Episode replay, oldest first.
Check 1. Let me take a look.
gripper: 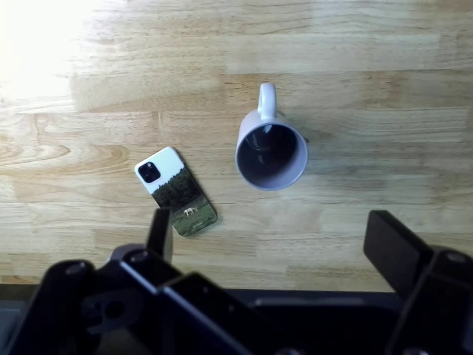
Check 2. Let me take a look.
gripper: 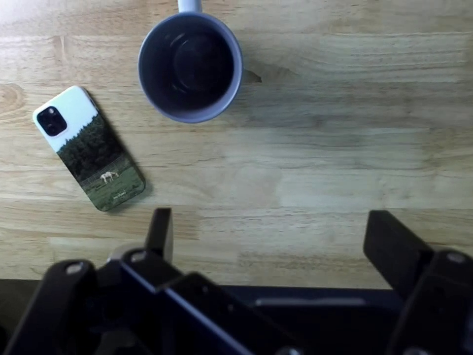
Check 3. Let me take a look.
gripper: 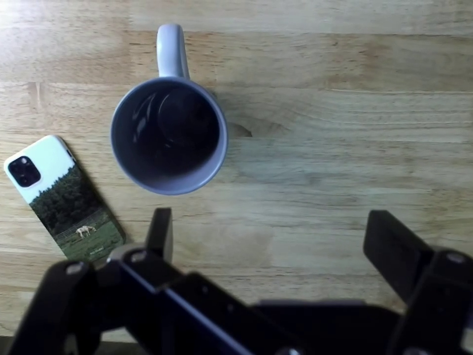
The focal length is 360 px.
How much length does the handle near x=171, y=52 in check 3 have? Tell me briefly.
38 mm.
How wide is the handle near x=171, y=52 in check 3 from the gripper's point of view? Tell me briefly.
About 21 mm across.
